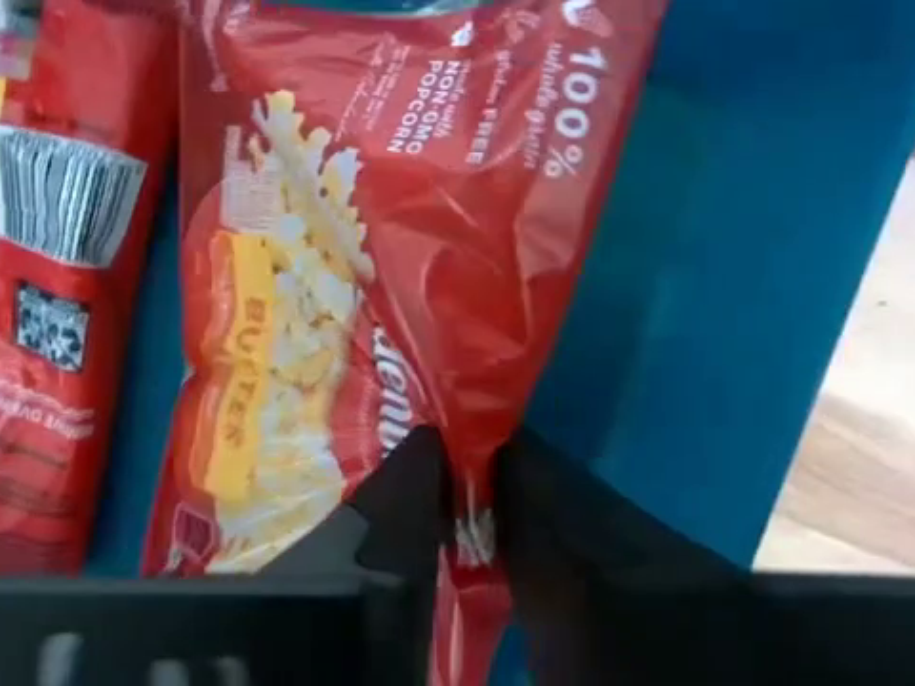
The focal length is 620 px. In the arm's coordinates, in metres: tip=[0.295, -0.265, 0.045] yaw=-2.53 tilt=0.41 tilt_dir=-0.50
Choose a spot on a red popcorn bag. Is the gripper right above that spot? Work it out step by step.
Red popcorn bag: at (347, 250)
Going straight down, the gripper lands at: (462, 449)
Error right in the image: about -0.019 m
Error up in the image: about 0.034 m
Image right, in the arm's axes = (cos(yaw), sin(yaw)) = (cos(-2.53), sin(-2.53)) = (-0.819, -0.574)
Image up, in the arm's axes = (-sin(yaw), cos(yaw)) = (0.574, -0.819)
Move = error right * image right + error up * image up = -0.019 * (-0.819, -0.574) + 0.034 * (0.574, -0.819) = (0.035, -0.017) m
Target = tip + move = (0.295, -0.265) + (0.035, -0.017) = (0.330, -0.282) m
Distance to move = sqrt(0.035^2 + (-0.017)^2) = 0.039 m
Lined up (within 0.02 m)? 0.039 >= 0.02, so no
